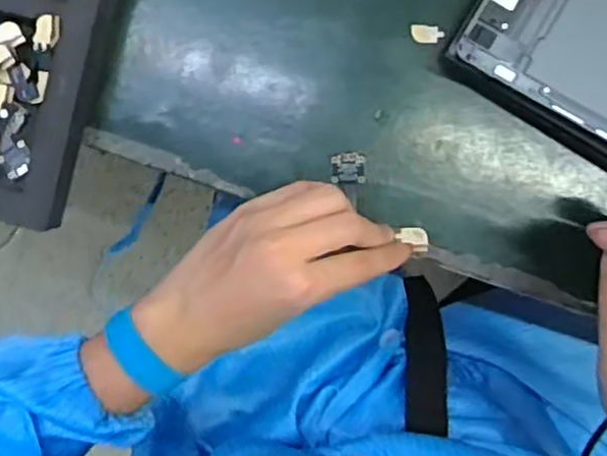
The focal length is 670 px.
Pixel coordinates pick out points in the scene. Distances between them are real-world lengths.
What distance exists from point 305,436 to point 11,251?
2.725ft

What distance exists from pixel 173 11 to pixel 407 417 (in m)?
0.325

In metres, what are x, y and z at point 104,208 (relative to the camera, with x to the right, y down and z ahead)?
(-0.328, -0.033, 1.086)

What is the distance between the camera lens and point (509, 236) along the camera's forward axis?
1.377 ft

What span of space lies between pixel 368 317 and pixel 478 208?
0.149m

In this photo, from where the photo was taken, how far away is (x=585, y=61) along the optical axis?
0.391 metres

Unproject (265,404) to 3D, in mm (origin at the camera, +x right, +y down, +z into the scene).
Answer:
(-29, 135, 510)

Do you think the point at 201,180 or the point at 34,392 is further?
the point at 201,180

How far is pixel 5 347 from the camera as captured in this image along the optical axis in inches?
15.56

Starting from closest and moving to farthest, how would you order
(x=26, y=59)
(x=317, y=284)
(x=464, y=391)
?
(x=317, y=284) → (x=26, y=59) → (x=464, y=391)

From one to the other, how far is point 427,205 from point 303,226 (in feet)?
0.325

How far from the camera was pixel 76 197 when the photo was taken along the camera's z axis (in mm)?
1086

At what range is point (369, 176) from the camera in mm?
418

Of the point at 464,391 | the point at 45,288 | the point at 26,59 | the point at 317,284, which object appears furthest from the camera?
the point at 45,288

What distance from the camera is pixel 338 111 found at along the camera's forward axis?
0.420 m

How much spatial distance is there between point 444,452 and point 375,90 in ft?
0.742

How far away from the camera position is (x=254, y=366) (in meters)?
0.530

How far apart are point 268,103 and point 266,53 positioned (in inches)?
1.30

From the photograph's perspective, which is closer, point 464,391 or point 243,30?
point 243,30

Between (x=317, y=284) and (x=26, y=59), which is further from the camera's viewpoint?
(x=26, y=59)

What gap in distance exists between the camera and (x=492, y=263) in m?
0.423

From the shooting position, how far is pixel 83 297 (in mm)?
1105

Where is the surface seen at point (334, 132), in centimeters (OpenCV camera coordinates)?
(1.9, -6.0, 41.9)
